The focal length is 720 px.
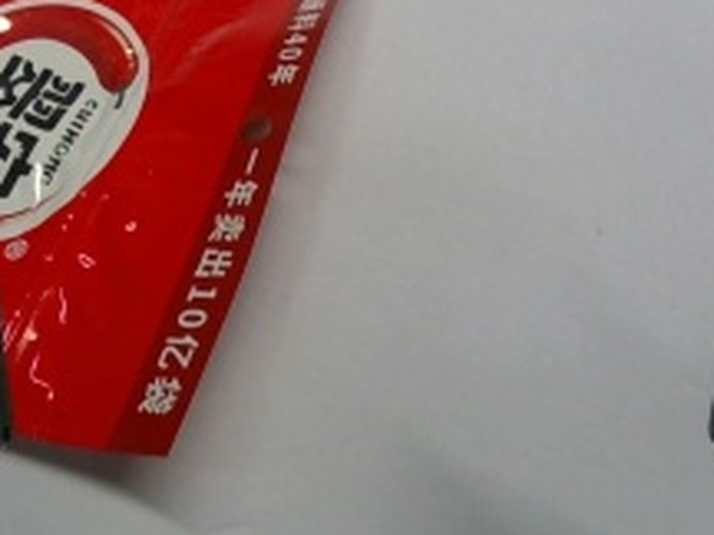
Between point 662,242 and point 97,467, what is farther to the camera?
point 662,242

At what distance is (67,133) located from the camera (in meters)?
0.173

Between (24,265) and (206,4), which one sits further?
(206,4)

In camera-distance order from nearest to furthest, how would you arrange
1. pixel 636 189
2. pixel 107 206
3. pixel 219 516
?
pixel 219 516
pixel 107 206
pixel 636 189

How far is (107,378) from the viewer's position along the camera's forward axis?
132 millimetres

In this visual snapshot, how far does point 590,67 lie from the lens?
202 millimetres

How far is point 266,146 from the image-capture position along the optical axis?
0.161 metres

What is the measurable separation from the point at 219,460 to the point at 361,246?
5.8 cm

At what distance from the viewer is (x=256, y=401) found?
14.5 centimetres

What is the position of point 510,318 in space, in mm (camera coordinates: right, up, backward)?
(33, -11, -159)

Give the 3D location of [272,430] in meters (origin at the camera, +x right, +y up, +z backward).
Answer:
(-0.017, -0.032, -0.142)

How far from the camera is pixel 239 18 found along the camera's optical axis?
193mm

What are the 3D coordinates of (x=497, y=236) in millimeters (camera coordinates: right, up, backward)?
(32, 7, -171)

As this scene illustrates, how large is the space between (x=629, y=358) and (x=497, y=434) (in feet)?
0.112

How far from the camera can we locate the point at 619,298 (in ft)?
0.537

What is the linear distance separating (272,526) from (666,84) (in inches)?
6.08

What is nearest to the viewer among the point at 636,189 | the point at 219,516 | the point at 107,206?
the point at 219,516

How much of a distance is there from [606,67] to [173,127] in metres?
0.119

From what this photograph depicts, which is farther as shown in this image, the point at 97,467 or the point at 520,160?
the point at 520,160

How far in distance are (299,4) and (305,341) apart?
0.095m

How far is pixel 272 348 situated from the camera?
152 mm

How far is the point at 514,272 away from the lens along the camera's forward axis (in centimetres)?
16.5

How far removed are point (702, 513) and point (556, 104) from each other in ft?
0.344
